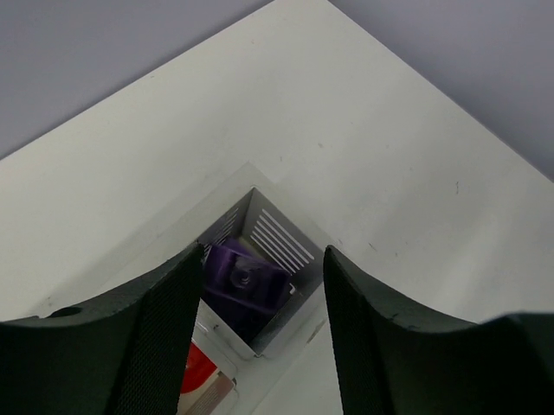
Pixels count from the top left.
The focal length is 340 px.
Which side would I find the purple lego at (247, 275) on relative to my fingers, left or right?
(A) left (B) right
(A) left
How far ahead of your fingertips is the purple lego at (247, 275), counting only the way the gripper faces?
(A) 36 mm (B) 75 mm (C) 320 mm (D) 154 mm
(A) 36 mm
